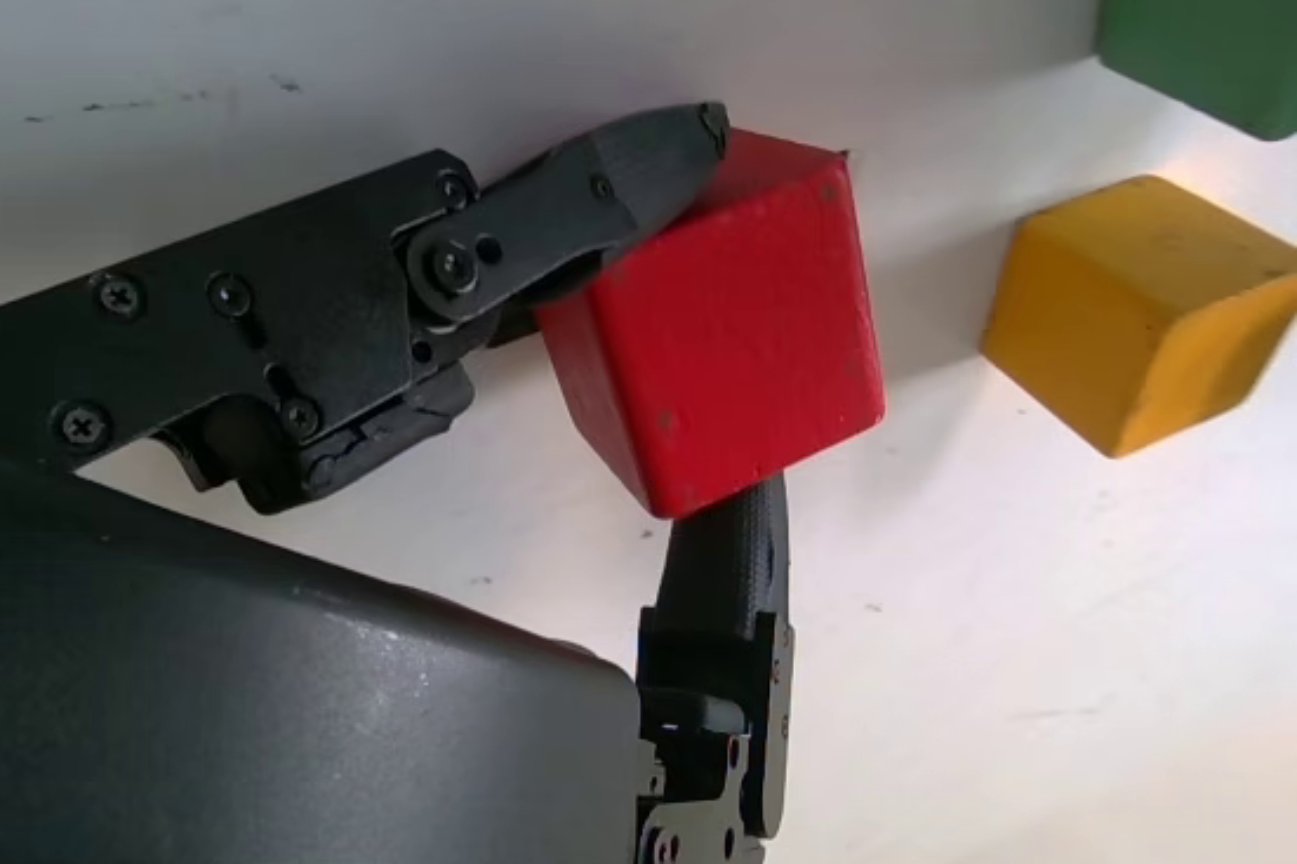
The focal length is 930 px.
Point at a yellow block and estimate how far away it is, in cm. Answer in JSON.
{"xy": [1142, 302], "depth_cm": 20.6}
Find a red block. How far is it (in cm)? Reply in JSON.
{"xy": [714, 359], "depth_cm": 14.4}
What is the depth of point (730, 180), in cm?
14.3
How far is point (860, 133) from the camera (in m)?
0.19
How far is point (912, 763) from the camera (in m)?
0.47
